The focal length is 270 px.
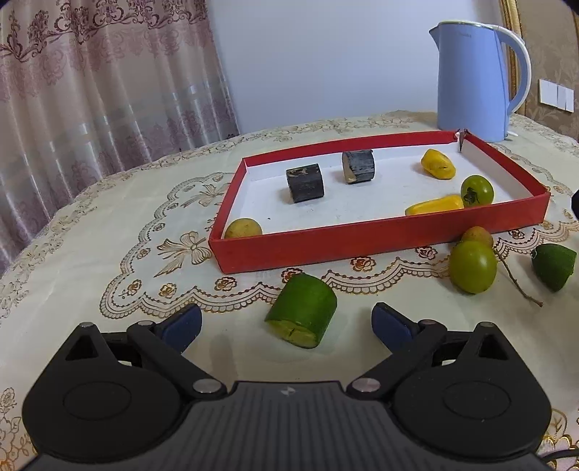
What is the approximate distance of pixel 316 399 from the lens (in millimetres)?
57

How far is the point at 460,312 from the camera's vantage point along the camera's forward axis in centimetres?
14.4

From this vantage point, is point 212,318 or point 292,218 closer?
point 212,318

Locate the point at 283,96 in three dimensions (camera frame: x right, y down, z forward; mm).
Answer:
(-21, -677, 1143)

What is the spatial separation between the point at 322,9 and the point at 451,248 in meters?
1.18

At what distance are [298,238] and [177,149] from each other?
1.06 meters

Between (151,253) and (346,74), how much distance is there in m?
1.12

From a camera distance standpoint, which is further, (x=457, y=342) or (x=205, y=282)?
(x=205, y=282)

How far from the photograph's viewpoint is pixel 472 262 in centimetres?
14.1

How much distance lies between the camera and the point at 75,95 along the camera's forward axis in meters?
0.57

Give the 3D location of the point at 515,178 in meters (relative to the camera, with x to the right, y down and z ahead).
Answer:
(0.257, -0.070, 0.219)

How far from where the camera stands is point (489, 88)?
32.6 cm

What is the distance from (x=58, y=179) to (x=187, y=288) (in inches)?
32.46

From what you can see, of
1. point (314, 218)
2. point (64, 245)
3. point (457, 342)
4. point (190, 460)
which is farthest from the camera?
point (64, 245)

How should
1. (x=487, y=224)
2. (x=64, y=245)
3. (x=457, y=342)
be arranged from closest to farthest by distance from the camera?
(x=457, y=342), (x=487, y=224), (x=64, y=245)

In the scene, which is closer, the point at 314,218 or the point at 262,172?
the point at 314,218

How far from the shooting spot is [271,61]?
104.8cm

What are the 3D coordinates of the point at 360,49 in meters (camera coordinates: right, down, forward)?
(0.308, -0.811, 0.910)

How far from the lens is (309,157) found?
343 millimetres

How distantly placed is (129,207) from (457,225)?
1.468 feet

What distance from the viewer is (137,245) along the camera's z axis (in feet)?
0.93

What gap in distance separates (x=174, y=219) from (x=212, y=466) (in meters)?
0.32

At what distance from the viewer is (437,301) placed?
156 mm
